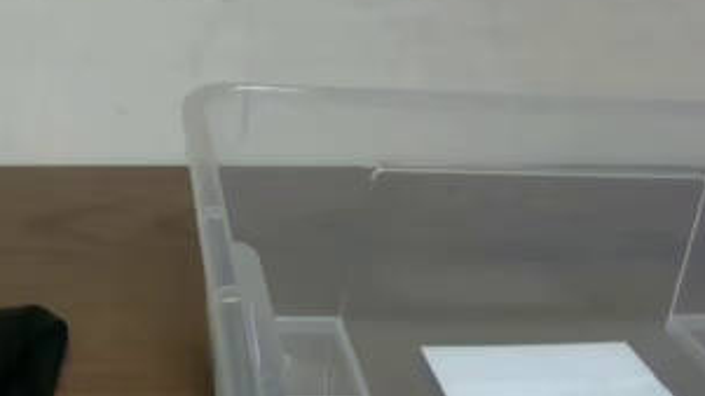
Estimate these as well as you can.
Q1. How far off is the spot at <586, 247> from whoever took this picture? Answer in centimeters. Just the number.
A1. 45

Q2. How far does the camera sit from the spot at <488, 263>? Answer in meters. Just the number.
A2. 0.44

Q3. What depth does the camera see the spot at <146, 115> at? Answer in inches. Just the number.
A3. 23

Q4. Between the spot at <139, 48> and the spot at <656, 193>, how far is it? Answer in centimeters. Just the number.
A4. 36

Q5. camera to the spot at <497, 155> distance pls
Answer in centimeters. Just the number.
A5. 41

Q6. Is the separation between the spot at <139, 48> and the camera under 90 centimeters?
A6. Yep

